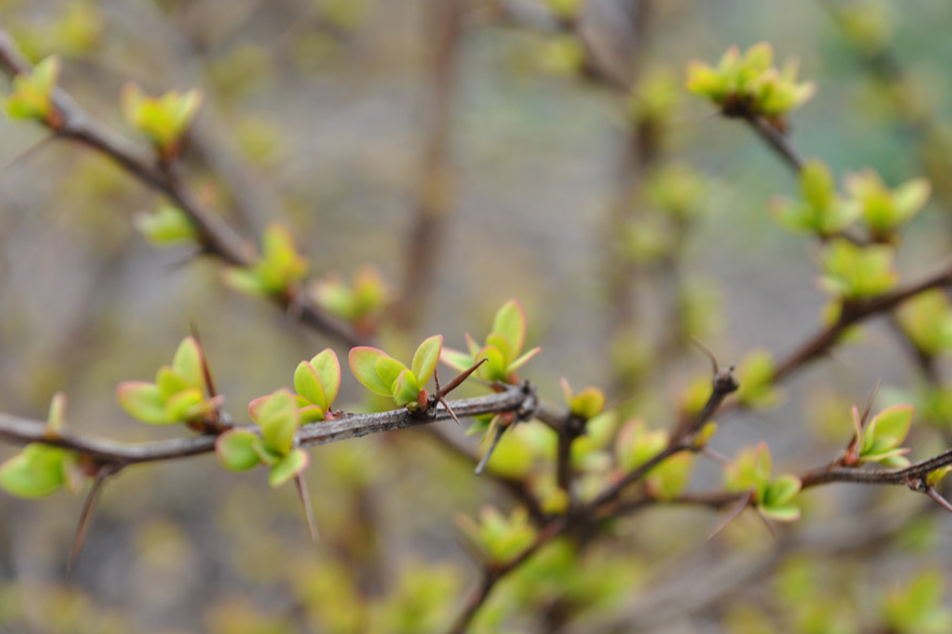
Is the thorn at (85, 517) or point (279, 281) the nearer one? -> The thorn at (85, 517), it seems.
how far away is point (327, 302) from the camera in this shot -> Somewhere near 7.3 inches.
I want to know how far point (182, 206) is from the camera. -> Depth: 6.8 inches.
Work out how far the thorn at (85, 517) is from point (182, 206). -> Somewhere around 2.4 inches.
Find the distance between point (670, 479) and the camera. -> That's 5.9 inches.
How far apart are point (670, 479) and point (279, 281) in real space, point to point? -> approx 2.8 inches
